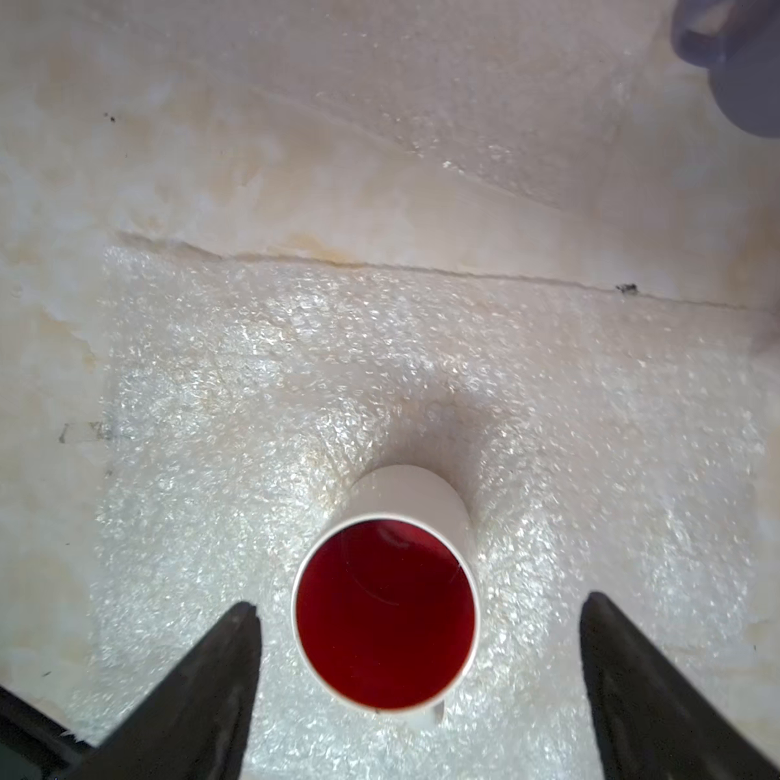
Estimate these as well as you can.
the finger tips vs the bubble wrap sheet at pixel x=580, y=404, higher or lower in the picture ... lower
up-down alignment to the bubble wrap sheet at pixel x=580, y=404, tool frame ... 39 mm down
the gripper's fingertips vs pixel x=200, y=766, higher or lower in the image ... higher
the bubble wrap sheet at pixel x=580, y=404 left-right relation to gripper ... right
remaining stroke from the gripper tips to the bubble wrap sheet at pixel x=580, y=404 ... 160 mm
